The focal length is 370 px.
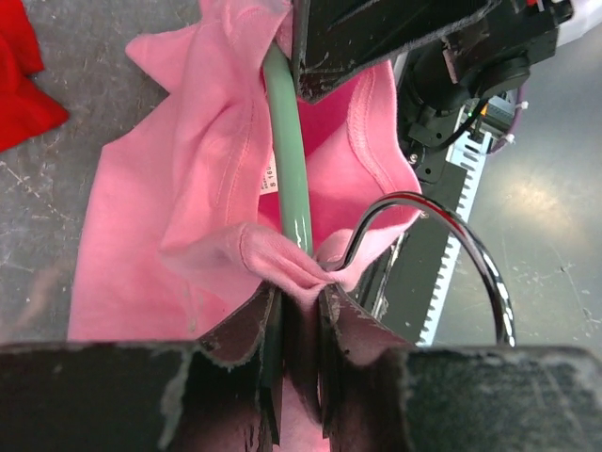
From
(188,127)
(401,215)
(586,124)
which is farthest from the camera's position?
(586,124)

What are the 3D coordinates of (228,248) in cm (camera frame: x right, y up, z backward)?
(-2.6, -0.8, -12.4)

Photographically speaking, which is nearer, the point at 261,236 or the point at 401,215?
the point at 261,236

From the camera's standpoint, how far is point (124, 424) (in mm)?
30

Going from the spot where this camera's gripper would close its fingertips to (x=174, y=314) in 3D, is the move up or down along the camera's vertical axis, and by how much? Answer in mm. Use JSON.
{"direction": "down", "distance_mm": 48}

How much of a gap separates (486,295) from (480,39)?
0.800 feet

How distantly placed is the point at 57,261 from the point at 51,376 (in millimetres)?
317

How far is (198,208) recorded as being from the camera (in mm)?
196

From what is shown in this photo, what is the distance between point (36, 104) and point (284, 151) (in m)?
0.257

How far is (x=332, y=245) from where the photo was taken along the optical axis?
0.450ft

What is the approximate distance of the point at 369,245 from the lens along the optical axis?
14.0 cm

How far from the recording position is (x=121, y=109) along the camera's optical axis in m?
0.315

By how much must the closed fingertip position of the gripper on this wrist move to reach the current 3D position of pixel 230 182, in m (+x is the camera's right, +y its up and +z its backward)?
(-0.039, 0.043, -0.051)

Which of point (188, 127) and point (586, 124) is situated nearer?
point (188, 127)

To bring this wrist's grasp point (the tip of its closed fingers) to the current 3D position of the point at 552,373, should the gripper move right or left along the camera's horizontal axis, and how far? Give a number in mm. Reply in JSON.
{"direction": "right", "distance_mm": 24}

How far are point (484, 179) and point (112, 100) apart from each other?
0.370m

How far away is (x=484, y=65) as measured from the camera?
26.3 cm

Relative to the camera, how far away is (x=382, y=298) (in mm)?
350

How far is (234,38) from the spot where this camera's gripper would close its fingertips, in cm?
10.5

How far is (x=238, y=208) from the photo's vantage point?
0.634 feet

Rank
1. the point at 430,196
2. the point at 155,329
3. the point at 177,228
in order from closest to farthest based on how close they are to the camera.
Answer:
the point at 177,228
the point at 155,329
the point at 430,196

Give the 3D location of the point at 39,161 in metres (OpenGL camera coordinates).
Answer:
(-0.219, 0.052, -0.297)

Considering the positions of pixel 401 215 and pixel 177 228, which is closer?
pixel 401 215

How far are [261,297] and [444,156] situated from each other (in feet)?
1.044

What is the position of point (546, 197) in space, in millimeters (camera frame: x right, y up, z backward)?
(266, 31, -405)

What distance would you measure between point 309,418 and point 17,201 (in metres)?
0.304

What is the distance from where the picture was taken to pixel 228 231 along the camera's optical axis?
0.410ft
